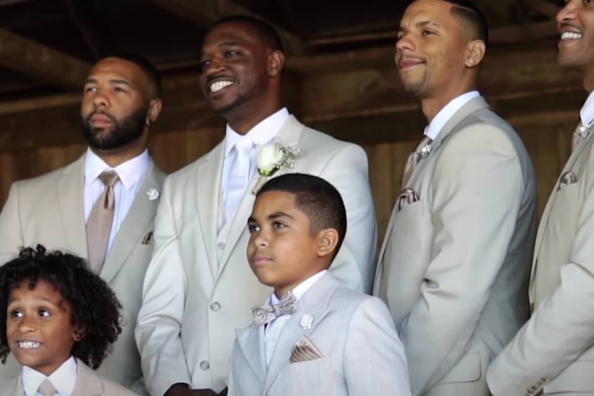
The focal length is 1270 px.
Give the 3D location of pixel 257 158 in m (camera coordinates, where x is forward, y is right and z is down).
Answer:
(3.88, -0.12, -0.12)

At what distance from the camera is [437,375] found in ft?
11.1

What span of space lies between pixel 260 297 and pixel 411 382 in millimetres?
612

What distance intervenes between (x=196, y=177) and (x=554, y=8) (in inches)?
90.8

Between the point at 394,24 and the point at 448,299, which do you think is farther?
the point at 394,24

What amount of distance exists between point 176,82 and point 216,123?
0.30 meters

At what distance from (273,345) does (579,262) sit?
2.56 feet

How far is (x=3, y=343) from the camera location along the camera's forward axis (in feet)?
12.8

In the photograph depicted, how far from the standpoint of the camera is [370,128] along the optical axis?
6.36m

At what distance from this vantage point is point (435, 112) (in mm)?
3809

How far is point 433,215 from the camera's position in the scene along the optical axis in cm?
351

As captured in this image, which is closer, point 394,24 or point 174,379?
point 174,379

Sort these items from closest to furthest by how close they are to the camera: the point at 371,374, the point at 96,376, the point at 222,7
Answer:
the point at 371,374
the point at 96,376
the point at 222,7

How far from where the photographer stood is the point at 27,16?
6684 millimetres

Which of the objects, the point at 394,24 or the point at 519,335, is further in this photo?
the point at 394,24

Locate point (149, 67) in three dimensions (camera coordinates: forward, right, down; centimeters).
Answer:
(466, -54, -48)

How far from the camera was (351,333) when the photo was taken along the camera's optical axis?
307cm

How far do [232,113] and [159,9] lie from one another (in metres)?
2.54

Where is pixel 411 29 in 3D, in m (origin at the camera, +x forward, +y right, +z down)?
(3.88, 0.35, -0.51)

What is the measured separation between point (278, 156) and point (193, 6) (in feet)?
6.47

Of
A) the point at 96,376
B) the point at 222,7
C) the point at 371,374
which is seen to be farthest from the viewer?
the point at 222,7

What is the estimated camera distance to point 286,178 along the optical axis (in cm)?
336

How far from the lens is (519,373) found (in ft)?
10.2
